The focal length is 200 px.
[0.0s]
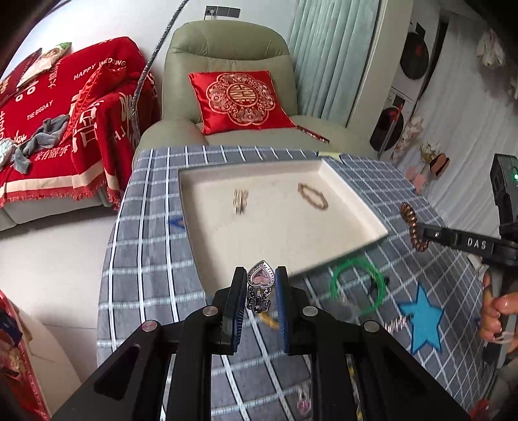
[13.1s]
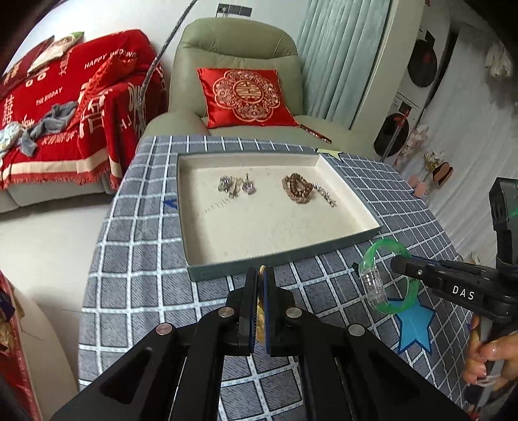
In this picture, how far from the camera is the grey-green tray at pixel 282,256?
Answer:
8.5 inches
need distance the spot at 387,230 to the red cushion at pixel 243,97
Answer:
30.0 inches
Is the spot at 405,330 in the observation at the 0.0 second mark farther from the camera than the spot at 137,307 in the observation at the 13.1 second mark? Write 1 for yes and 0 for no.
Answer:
1
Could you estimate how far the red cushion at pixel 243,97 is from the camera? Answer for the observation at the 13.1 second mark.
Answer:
29.3 inches
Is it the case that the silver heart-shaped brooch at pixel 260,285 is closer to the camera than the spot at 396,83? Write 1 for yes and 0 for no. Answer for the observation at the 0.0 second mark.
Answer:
1
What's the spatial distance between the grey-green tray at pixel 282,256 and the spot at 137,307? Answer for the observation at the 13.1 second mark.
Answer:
6.6 inches
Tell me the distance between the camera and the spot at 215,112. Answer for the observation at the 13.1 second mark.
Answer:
28.5 inches
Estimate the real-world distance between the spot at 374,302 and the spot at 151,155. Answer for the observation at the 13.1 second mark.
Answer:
16.4 inches
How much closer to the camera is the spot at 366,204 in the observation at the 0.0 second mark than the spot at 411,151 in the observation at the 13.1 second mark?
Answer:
51.6 inches
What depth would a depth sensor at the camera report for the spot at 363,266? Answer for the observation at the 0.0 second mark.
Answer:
9.2 inches
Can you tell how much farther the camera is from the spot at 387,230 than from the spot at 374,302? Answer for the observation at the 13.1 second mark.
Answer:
7.5 inches
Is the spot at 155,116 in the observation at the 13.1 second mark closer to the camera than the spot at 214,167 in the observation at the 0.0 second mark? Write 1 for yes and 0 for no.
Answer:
0
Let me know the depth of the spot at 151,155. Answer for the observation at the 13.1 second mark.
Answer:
13.2 inches
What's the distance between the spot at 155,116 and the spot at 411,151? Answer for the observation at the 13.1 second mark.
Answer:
93.9 inches
